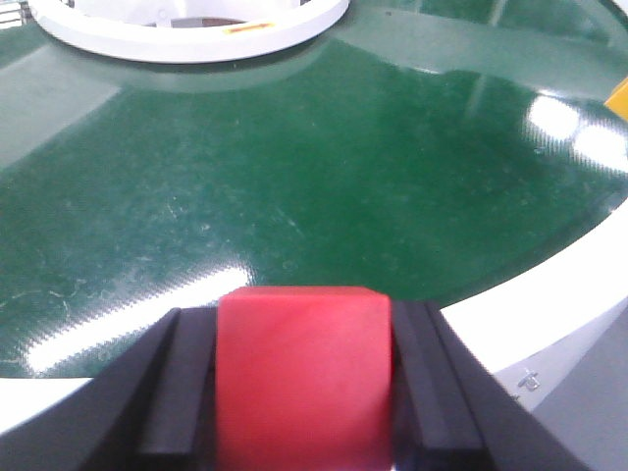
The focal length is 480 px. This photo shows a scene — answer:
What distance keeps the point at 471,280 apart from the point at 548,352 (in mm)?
91

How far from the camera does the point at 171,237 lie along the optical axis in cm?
46.8

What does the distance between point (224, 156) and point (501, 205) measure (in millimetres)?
309

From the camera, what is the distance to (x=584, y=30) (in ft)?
2.688

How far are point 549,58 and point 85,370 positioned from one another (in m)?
0.750

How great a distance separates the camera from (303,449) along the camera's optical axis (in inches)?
3.65

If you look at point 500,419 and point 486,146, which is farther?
point 486,146

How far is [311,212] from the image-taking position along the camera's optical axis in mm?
496

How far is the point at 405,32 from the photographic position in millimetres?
798

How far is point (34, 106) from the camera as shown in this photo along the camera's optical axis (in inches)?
24.55

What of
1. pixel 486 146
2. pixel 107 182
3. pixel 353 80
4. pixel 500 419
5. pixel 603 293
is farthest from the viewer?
pixel 353 80

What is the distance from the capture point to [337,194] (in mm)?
515

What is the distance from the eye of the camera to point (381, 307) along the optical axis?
9.7 cm

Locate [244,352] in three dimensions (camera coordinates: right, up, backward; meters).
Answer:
(-0.011, -0.027, -0.093)

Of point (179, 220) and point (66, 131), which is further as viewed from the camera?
point (66, 131)

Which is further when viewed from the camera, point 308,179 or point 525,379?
point 308,179

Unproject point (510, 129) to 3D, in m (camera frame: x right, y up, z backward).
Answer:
(0.261, 0.106, -0.608)

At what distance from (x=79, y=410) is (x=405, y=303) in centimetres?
6.6

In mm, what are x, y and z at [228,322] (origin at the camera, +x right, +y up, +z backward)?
(-14, -21, -94)

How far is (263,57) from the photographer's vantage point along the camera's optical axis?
0.730 meters

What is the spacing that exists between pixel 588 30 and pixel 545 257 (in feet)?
1.842

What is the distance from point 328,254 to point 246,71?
1.184 ft

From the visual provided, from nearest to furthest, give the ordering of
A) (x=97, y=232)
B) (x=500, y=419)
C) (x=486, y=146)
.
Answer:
(x=500, y=419) < (x=97, y=232) < (x=486, y=146)
